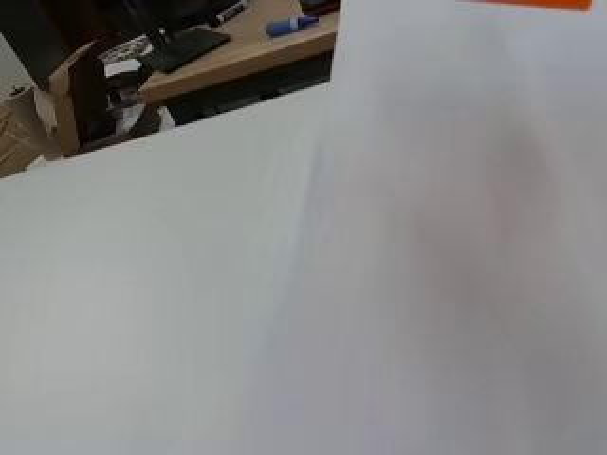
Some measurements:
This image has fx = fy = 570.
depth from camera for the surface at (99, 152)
From the lens, the surface at (99, 152) is about 62.0 cm away.
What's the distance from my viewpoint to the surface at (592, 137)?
From where the picture was taken, the surface at (592, 137) is about 35.7 cm away.
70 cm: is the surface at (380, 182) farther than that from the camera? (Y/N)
N
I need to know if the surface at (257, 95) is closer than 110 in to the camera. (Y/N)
Y
